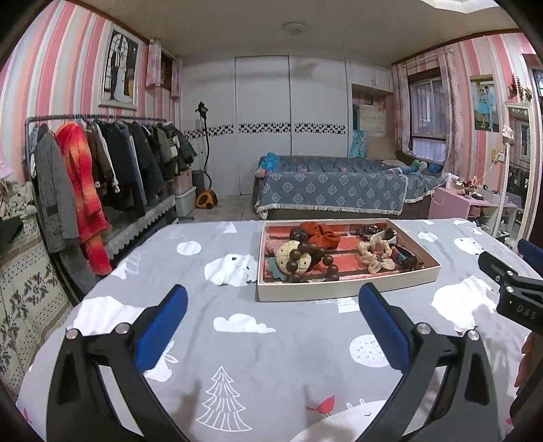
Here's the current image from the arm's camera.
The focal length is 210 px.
> Could you estimate how far the bed at <333, 194> is from the camera (meters)? A rough figure will do.
Approximately 1.6 m.
> Could you estimate how far the shallow cream tray at <346, 289> is from the camera (meters)? A rough figure will do.
Approximately 0.3 m.
> Could you estimate how far the surface at <296, 364> is from the camera (meters)? A rough figure will do.
Approximately 0.2 m.
> Could you estimate how far the clothes rack at <102, 170> is from the camera (meters)? A rough figure will do.
Approximately 1.0 m.
